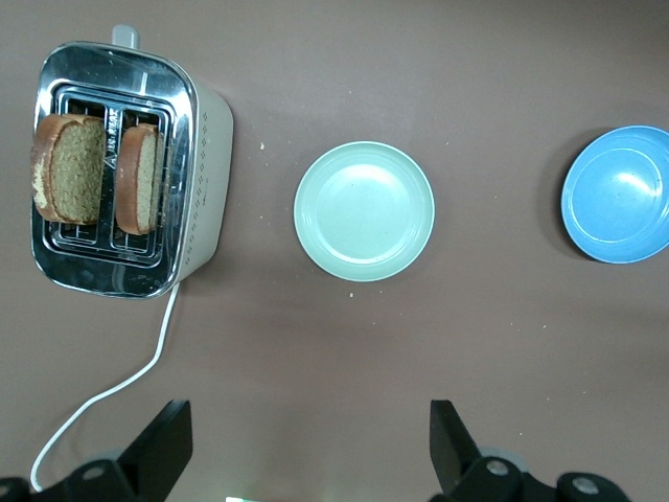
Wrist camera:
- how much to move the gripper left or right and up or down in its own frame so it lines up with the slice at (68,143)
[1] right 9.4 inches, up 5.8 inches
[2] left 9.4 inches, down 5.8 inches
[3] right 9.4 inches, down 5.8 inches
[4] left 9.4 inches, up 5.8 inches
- [4] left 9.4 inches, up 5.8 inches
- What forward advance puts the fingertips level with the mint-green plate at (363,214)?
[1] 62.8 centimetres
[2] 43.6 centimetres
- [2] 43.6 centimetres
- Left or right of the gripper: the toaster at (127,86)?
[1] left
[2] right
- [1] left
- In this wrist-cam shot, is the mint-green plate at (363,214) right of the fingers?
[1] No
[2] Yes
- [2] Yes
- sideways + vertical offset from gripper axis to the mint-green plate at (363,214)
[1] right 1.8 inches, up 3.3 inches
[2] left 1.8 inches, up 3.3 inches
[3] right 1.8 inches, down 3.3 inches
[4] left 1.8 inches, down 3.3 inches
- [1] right 1.8 inches, up 3.3 inches
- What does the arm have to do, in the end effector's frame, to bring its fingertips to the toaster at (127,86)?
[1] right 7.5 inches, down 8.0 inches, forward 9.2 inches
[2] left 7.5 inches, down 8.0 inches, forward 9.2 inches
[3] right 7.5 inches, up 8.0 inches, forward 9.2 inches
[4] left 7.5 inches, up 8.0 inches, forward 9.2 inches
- [4] left 7.5 inches, up 8.0 inches, forward 9.2 inches
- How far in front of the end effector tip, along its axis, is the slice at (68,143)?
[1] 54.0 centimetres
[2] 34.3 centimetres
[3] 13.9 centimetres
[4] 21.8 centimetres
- [4] 21.8 centimetres
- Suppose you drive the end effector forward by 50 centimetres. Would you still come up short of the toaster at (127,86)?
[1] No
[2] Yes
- [1] No
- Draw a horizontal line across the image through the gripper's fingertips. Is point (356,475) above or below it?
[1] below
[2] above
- [1] below
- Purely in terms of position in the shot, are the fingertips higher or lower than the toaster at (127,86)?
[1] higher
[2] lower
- [2] lower
